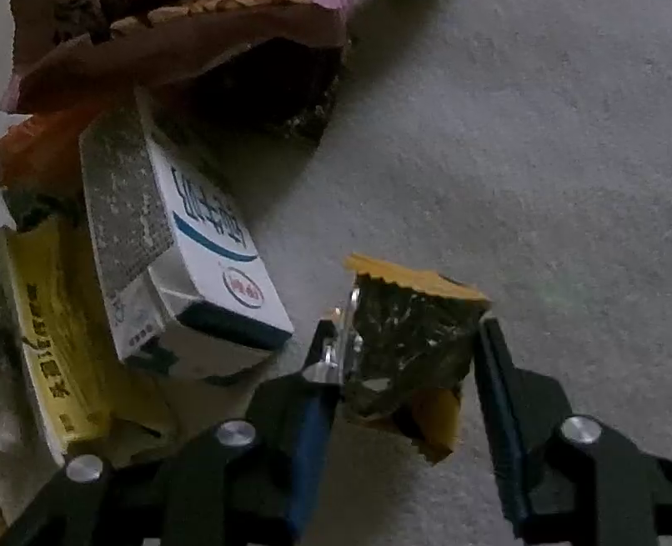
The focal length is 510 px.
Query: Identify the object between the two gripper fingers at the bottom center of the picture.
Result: It is a small, shiny dark wrapper with yellow-orange ends.
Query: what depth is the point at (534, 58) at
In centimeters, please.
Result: 16.6cm.
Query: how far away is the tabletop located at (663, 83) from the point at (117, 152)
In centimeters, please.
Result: 19.6cm.
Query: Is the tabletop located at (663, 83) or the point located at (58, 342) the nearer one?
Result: The tabletop.
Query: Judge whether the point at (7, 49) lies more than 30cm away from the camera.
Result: Yes.
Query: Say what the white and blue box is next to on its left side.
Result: The white and blue box is next to a yellow printed package on its left.
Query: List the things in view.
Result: In view are a black gripper, a small dark and yellow wrapper, a white and blue box, a yellow printed package, an orange item, and a brownish-purple package on a grey surface.
